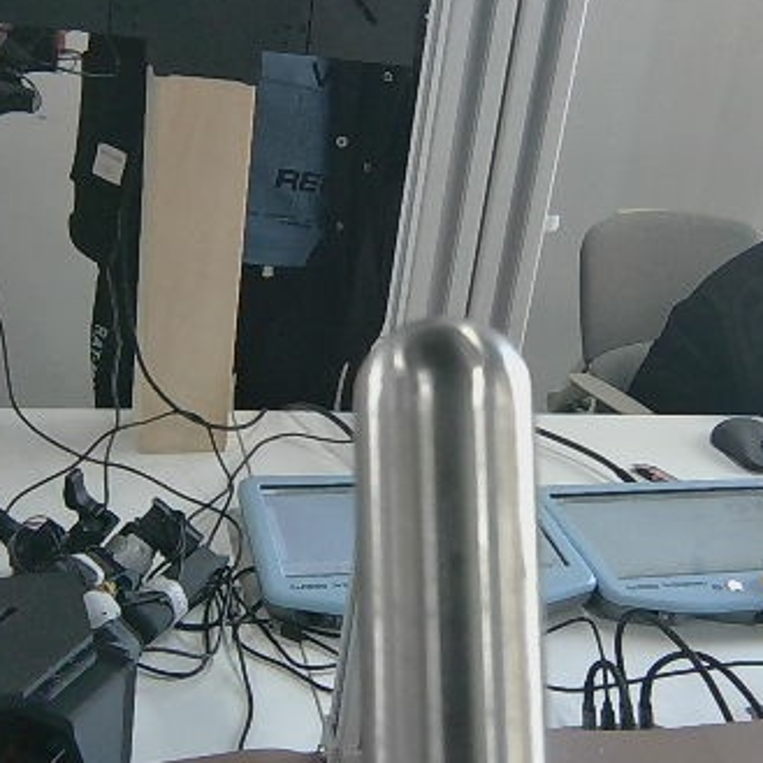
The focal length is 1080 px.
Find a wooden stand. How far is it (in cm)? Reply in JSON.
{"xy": [198, 133], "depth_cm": 104.6}
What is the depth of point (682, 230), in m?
2.04
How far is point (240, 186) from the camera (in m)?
1.07
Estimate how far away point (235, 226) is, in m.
1.09
